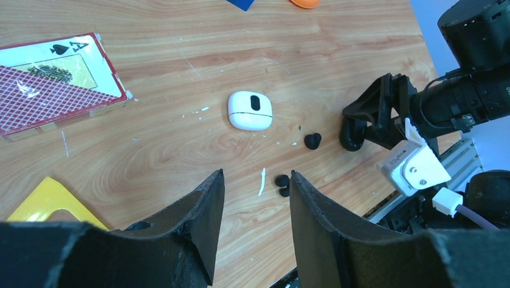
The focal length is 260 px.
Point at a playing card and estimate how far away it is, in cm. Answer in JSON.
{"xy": [53, 83], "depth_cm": 20.4}
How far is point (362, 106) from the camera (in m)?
0.35
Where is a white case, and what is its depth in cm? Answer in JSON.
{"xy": [250, 110], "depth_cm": 29.0}
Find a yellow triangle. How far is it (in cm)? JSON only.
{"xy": [47, 197], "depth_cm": 19.3}
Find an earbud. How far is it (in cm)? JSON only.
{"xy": [311, 141], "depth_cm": 34.6}
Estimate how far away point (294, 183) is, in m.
0.13
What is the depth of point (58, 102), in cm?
20.3
